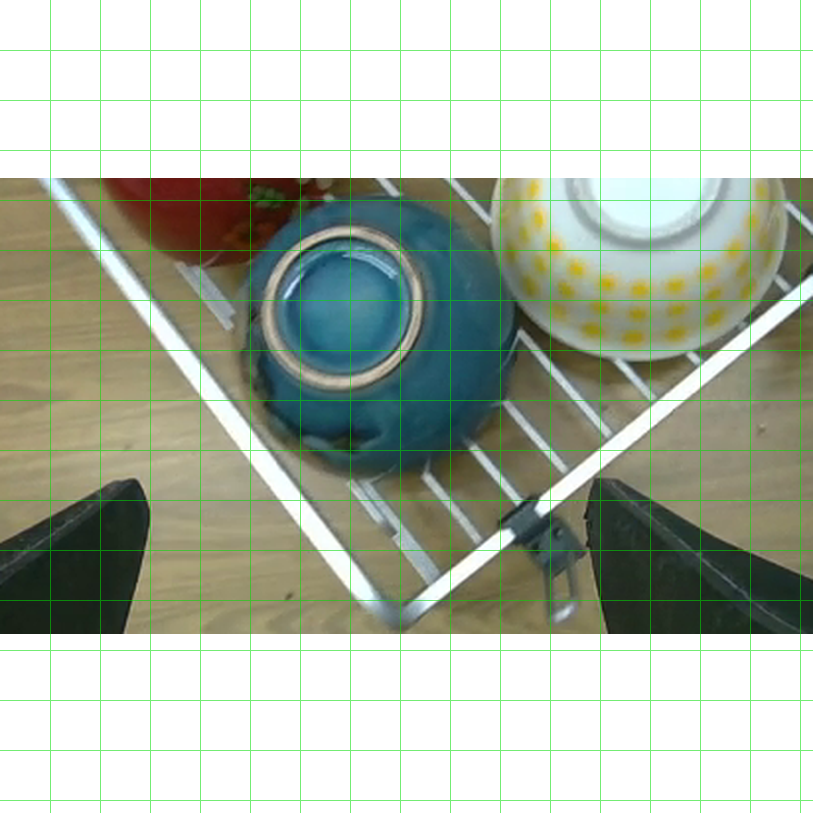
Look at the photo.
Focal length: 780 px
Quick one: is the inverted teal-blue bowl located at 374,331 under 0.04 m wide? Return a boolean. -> False
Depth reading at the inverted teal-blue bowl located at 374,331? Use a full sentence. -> Seen from the camera, the inverted teal-blue bowl located at 374,331 lies at a depth of 0.278 m.
